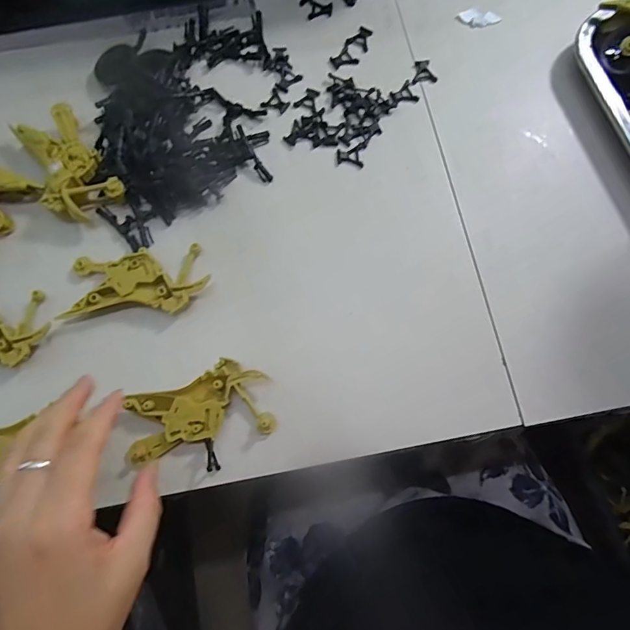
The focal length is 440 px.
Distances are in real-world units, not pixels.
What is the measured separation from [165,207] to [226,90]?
0.376 feet

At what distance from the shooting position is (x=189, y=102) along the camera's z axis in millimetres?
345

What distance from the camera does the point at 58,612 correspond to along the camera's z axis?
18.1 centimetres

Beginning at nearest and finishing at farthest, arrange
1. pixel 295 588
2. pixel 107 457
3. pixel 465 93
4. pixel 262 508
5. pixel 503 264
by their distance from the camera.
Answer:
pixel 107 457
pixel 503 264
pixel 465 93
pixel 295 588
pixel 262 508

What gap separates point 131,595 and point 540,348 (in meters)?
0.285

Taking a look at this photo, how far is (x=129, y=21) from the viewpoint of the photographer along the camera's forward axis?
383mm

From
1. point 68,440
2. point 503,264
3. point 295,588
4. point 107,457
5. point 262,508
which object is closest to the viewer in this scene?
point 68,440

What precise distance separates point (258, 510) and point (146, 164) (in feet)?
1.221

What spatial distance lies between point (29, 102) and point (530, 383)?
44.5 cm

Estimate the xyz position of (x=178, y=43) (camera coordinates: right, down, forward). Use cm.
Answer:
(-11.5, -22.9, 36.9)

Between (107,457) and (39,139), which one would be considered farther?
(39,139)

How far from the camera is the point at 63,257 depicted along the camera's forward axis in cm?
32.6

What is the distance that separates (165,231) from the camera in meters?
0.329

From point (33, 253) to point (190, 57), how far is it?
0.666 ft

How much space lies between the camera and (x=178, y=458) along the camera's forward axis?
11.39 inches

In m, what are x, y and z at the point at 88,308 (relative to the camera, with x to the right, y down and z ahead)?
(-0.159, -0.005, 0.307)

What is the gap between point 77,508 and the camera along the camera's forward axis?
19.6cm

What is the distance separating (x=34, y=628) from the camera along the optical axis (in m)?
0.177

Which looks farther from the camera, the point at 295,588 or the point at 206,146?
the point at 295,588

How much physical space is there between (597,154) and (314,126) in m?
0.221

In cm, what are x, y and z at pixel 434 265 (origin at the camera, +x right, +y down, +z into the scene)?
(8.9, -3.7, 32.6)

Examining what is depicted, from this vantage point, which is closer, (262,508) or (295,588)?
(295,588)

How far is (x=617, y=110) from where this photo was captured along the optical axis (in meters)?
0.328
